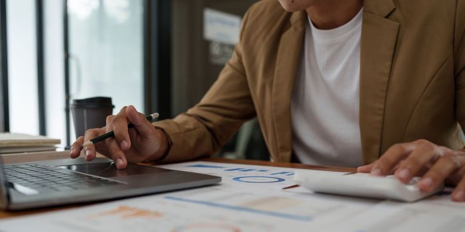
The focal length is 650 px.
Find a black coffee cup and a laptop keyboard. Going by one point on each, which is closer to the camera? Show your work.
Black coffee cup: pixel (90, 113), depth ~ 133.6 cm
Laptop keyboard: pixel (51, 179), depth ~ 95.3 cm
Compare the depths: 95.3 < 133.6
Closer: laptop keyboard
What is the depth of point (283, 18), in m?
1.541
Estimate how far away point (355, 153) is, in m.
1.451
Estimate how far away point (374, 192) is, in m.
0.864
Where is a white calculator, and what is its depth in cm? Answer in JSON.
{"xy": [363, 186], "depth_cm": 86.5}
